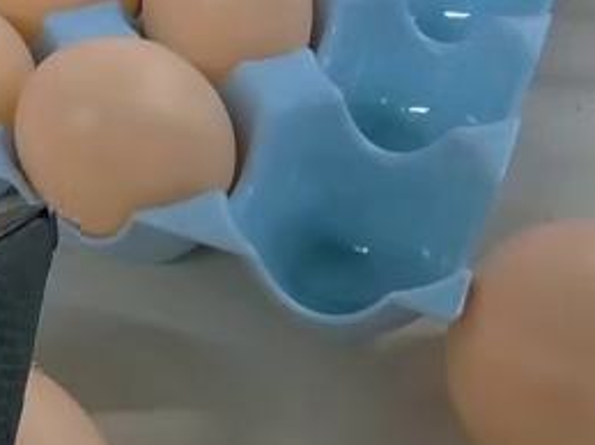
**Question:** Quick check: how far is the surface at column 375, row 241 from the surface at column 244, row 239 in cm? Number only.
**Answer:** 3.6

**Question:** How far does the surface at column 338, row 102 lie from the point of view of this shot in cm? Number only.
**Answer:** 18.6

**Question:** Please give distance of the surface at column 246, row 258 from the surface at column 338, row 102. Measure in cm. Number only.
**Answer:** 4.4

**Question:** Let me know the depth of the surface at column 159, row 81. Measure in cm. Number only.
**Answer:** 17.0

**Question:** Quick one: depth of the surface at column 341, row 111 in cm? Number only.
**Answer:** 18.7

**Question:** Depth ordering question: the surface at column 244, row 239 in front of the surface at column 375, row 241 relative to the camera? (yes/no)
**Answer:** yes

